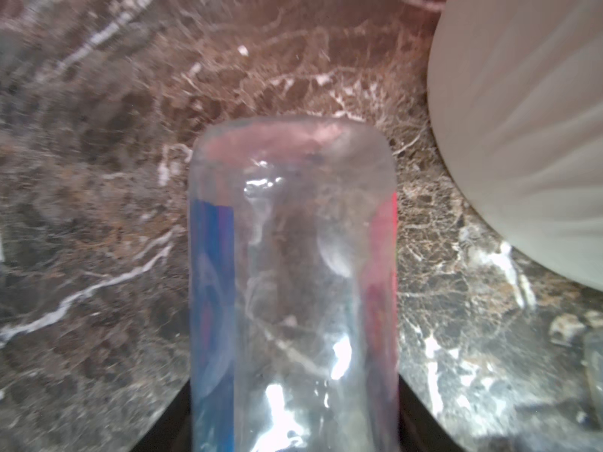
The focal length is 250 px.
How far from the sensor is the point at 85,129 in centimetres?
18.6

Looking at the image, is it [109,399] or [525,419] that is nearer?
[525,419]

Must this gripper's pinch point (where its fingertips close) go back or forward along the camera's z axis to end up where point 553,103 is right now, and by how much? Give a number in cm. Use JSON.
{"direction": "back", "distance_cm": 2.2}

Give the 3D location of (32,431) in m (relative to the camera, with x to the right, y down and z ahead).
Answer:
(-0.186, 0.133, 0.173)

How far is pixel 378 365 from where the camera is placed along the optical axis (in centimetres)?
7.1

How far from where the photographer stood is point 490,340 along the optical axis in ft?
0.463

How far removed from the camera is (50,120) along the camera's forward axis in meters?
0.191

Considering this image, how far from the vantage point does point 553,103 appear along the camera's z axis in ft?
0.243

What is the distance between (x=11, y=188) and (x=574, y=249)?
13.82 inches

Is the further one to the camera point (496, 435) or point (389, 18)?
point (389, 18)

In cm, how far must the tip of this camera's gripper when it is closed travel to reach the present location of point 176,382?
11.1

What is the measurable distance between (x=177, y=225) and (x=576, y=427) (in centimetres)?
24.3

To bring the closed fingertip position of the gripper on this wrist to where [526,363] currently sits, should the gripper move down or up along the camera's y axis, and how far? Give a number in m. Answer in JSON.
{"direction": "down", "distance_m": 0.019}

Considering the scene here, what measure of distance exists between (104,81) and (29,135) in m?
0.075

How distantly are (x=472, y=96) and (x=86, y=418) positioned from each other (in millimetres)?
283

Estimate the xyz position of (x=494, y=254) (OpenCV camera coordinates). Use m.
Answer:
(0.106, 0.014, 0.144)

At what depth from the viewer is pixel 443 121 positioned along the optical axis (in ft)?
0.451

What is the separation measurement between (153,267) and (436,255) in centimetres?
18.0

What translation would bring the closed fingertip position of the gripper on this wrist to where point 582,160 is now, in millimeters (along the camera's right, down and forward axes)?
(85, -66, -20)

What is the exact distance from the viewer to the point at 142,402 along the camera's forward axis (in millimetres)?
164

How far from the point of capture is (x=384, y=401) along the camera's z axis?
0.070m

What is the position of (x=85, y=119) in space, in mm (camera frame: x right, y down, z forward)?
(-166, -77, 187)

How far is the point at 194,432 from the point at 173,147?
0.163 metres

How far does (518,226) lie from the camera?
0.122 metres

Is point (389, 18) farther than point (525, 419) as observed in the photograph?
Yes
